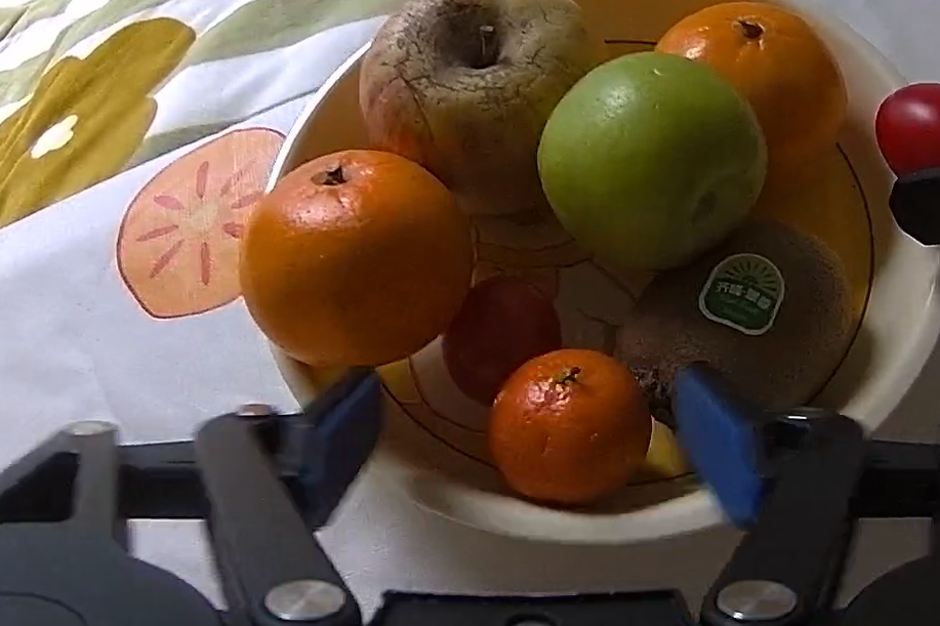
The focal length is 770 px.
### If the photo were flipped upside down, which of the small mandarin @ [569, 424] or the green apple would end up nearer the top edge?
the small mandarin

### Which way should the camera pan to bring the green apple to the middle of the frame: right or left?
right

